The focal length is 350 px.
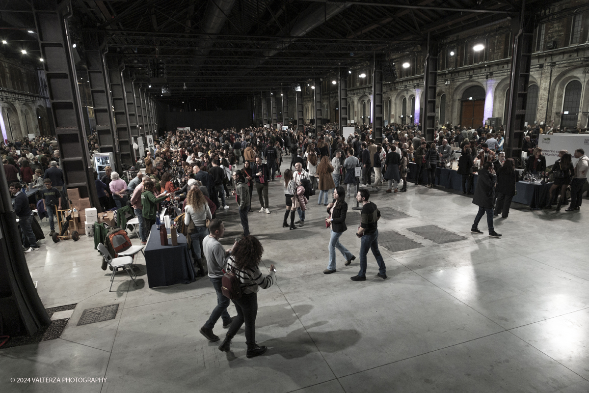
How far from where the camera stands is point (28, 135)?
3103 centimetres

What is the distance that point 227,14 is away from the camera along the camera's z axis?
13398mm

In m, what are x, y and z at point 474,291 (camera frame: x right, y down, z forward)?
(2.90, 1.52, 5.60)

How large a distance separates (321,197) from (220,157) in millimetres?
3818

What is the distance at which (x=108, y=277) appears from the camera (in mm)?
6641

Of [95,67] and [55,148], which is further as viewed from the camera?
[55,148]

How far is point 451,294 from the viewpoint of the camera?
218 inches

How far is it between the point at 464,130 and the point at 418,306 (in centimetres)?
1866

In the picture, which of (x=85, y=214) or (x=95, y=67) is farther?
(x=95, y=67)

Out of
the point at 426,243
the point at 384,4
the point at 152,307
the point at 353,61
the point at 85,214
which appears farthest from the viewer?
the point at 353,61

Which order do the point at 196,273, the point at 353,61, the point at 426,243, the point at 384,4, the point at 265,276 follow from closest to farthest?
the point at 265,276 → the point at 196,273 → the point at 426,243 → the point at 384,4 → the point at 353,61

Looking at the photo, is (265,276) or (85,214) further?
(85,214)

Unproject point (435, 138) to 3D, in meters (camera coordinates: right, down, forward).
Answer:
(7.80, -3.20, 19.36)

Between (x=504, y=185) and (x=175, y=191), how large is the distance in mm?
8307

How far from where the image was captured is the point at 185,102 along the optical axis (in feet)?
215

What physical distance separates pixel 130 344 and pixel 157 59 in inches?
649

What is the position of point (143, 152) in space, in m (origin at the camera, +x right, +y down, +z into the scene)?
(-9.06, -2.67, 20.94)

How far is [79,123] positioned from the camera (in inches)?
388

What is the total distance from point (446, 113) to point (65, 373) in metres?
33.9

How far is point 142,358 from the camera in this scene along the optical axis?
427 centimetres

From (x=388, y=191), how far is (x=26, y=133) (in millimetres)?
33925

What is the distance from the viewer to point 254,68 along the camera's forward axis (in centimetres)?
2533

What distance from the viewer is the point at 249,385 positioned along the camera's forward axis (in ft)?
12.4
